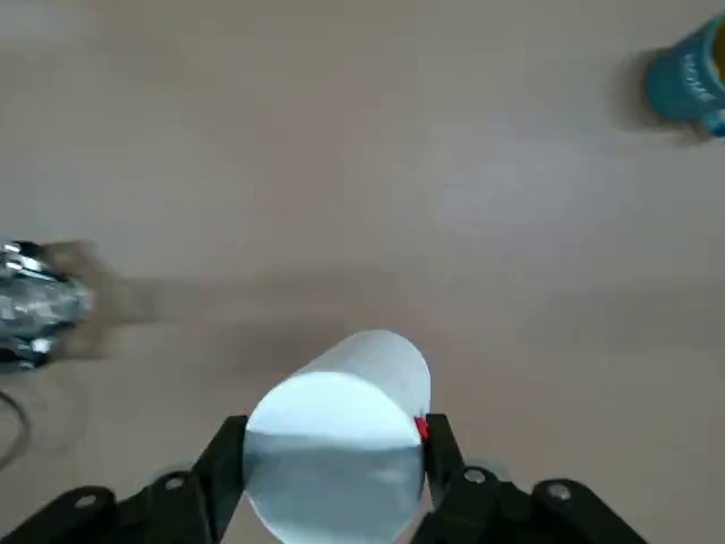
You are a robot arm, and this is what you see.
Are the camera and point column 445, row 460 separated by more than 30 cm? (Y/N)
N
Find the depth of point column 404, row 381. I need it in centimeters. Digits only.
15.1
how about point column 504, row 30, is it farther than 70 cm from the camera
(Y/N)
N
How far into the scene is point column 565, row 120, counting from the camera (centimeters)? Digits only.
45.8
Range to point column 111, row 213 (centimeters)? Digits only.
50.4
